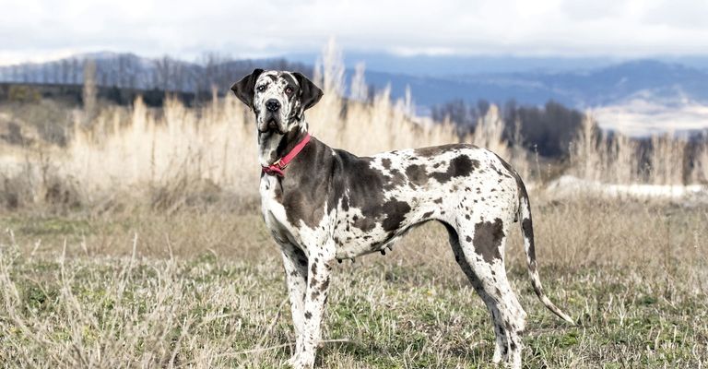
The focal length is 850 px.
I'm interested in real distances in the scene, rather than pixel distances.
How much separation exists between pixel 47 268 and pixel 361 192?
17.6 ft

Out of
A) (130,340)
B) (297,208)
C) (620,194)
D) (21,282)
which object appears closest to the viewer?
(130,340)

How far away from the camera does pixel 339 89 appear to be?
1966 centimetres

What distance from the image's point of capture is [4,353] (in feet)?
16.9

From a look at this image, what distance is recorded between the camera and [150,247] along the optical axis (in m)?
11.5

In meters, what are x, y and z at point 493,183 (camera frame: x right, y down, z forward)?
(0.95, -0.01, 5.80)

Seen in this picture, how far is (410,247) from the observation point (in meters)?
10.4

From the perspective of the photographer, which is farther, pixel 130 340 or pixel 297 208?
pixel 297 208

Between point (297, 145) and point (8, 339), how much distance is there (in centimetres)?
222

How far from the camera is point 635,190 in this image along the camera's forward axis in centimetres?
1786

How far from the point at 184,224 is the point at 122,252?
0.96 metres

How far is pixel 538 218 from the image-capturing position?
11.6 meters

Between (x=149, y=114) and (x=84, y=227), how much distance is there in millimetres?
6694

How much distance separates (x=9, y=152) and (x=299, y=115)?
95.4 ft

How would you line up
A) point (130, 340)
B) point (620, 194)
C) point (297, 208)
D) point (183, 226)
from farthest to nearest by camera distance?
1. point (620, 194)
2. point (183, 226)
3. point (297, 208)
4. point (130, 340)

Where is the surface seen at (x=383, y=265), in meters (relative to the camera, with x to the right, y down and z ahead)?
(0.35, 0.96, 10.14)

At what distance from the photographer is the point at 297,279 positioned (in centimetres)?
575

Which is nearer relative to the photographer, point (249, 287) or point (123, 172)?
point (249, 287)

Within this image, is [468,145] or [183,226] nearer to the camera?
[468,145]

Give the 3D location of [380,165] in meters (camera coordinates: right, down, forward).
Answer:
(0.18, -0.13, 5.91)

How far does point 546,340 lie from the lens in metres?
6.44

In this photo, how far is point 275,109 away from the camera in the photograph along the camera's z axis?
17.6 ft

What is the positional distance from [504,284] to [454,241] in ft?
1.59
